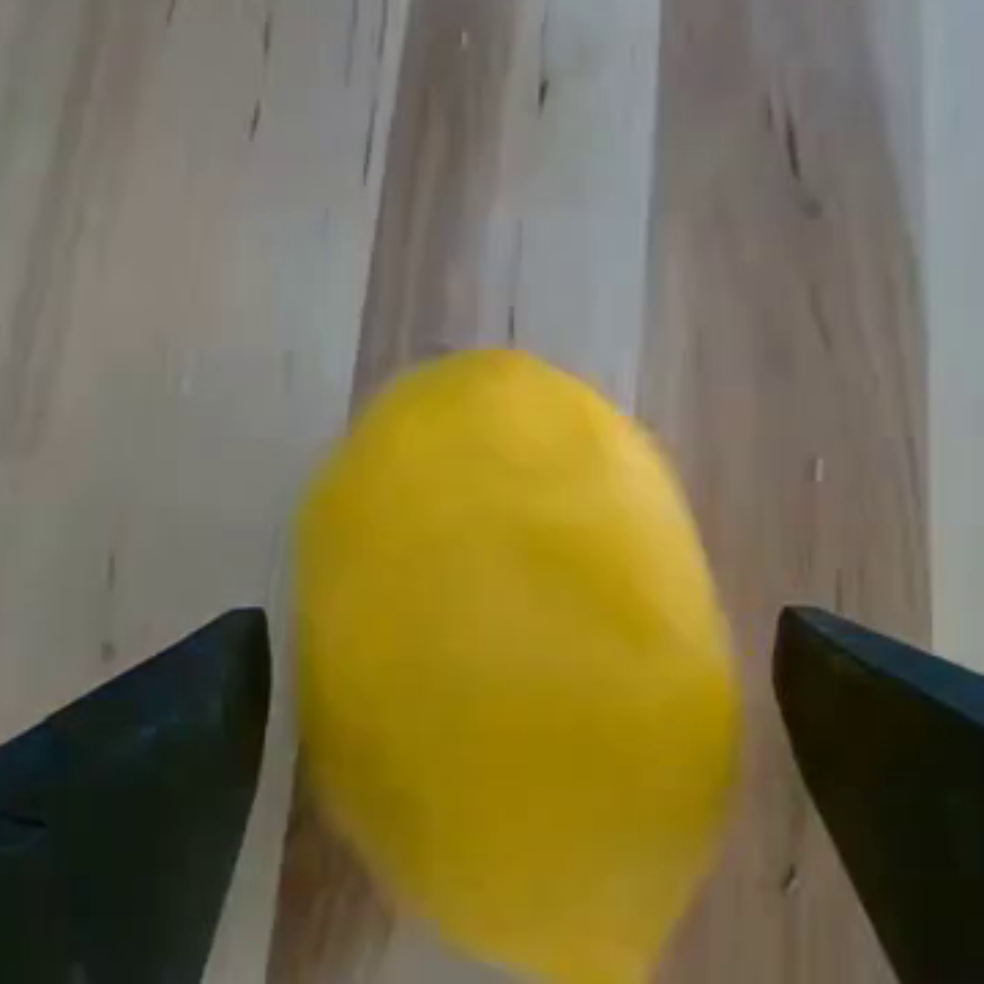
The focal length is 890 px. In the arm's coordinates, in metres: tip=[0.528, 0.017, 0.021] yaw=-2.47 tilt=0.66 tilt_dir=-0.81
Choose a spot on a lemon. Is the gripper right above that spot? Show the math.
Lemon: pixel (509, 657)
Spot straight below the gripper: (541, 645)
Gap right in the picture ≈ -0.004 m
Gap up in the picture ≈ -0.002 m
Picture right, in the arm's axes = (cos(yaw), sin(yaw)) = (cos(-2.47), sin(-2.47)) = (-0.783, -0.622)
Picture up, in the arm's axes = (-sin(yaw), cos(yaw)) = (0.622, -0.783)
Move = gap right × picture right + gap up × picture up = -0.004 × (-0.783, -0.622) + (-0.002) × (0.622, -0.783) = (0.002, 0.004) m
Target = tip + move = (0.528, 0.017) + (0.002, 0.004) = (0.530, 0.021) m
Distance to move = √(0.002² + 0.004²) = 0.004 m
Lined up (within 0.02 m)? 0.004 < 0.02, so yes
